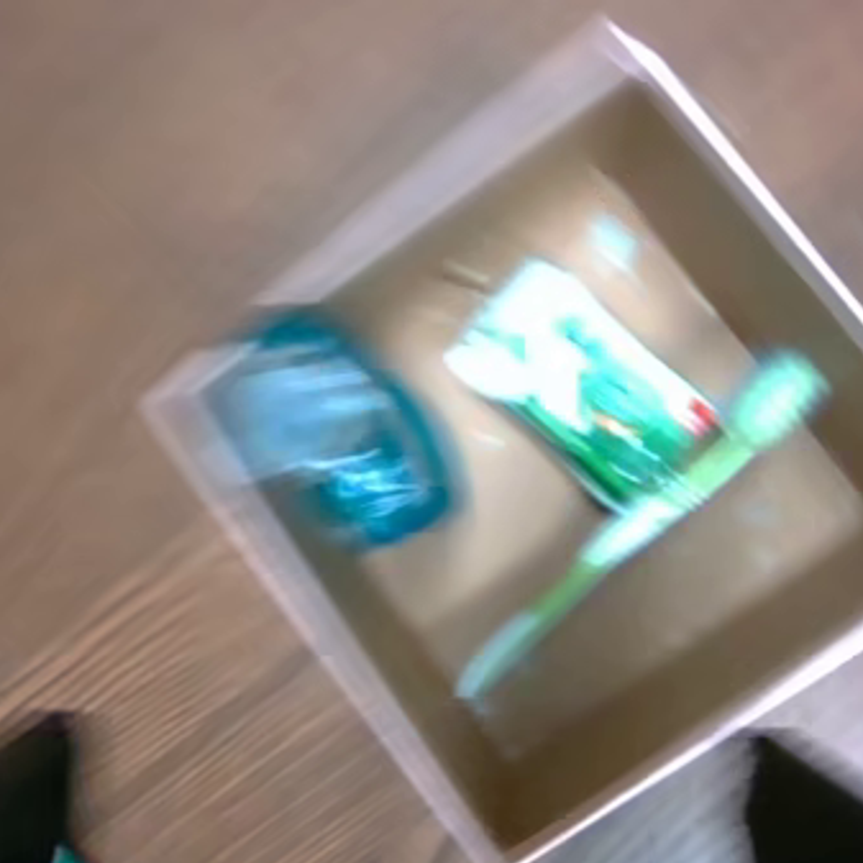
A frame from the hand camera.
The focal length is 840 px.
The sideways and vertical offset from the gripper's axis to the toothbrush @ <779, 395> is 5.6 inches right and 1.7 inches down.
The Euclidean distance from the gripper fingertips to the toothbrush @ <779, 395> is 10.6 inches.
